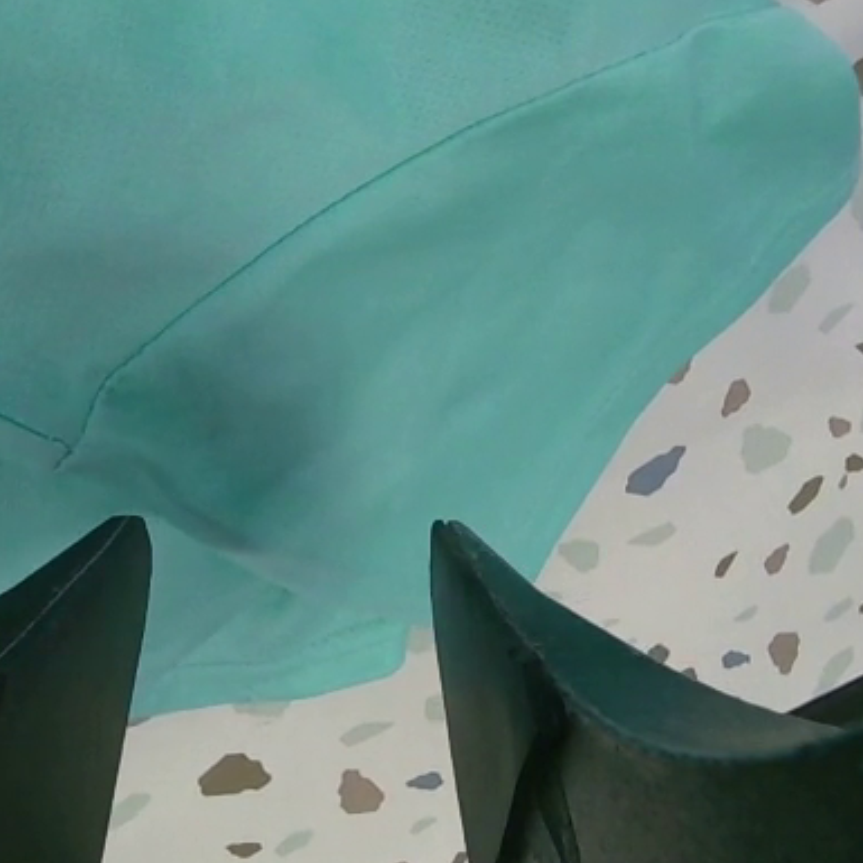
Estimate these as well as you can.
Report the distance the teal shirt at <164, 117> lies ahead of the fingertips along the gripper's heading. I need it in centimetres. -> 3.9 centimetres.
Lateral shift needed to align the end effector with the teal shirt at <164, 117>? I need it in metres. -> Left by 0.017 metres.
